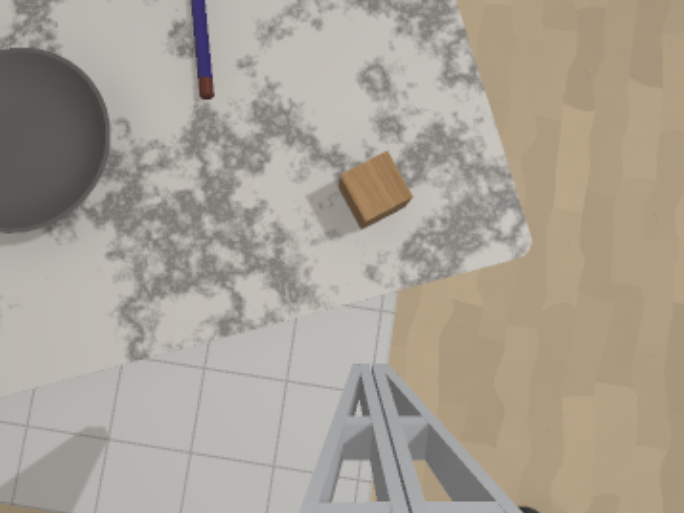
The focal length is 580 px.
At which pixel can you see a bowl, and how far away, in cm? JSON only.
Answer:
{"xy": [16, 140], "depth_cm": 37.1}

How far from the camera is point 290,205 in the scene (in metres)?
0.380

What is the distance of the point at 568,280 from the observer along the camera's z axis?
1.076m

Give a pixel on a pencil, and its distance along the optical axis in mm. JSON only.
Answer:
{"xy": [200, 16], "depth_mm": 382}

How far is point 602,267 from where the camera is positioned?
1082mm

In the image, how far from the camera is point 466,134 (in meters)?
0.392

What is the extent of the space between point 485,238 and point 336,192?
101mm

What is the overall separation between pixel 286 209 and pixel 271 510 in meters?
0.190

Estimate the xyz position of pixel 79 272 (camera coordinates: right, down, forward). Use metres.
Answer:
(-0.172, 0.011, 0.367)

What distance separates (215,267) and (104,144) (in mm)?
104

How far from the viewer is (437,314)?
3.466 feet

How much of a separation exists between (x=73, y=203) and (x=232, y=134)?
0.363 ft

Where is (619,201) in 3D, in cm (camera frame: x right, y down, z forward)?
(50.1, -9.9, 109.8)

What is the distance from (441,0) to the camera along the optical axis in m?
0.402

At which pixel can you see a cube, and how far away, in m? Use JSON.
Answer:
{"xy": [374, 190], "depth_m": 0.351}

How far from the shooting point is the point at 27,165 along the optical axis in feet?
1.213

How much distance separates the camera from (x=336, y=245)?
378 millimetres
